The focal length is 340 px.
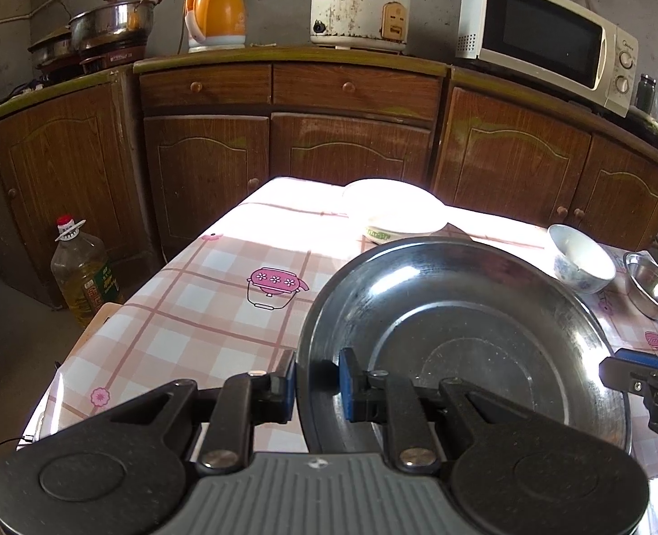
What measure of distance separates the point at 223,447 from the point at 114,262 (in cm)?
103.5

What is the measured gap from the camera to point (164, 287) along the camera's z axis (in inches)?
13.31

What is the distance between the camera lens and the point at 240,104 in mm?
702

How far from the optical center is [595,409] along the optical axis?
140 mm

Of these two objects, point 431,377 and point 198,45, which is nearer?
point 431,377

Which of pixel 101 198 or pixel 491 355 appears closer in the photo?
pixel 491 355

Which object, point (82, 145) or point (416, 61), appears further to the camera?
point (82, 145)

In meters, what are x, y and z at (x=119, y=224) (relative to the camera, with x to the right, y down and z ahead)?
(-0.611, -0.133, 0.846)

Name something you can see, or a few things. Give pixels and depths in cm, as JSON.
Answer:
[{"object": "oil bottle", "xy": [80, 271], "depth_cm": 69.4}, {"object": "large steel plate", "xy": [457, 343], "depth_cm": 18.4}, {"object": "table", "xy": [214, 289], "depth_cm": 35.2}]

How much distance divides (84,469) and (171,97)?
2.866ft

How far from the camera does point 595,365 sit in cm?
15.4

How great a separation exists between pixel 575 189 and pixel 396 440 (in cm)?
87.6

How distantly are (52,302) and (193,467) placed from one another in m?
1.14

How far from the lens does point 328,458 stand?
59mm

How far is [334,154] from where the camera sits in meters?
0.75

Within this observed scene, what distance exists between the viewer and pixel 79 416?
0.669ft

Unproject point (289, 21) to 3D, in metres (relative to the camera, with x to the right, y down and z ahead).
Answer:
(-0.131, -0.859, 0.938)

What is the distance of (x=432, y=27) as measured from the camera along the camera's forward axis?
2.896 ft
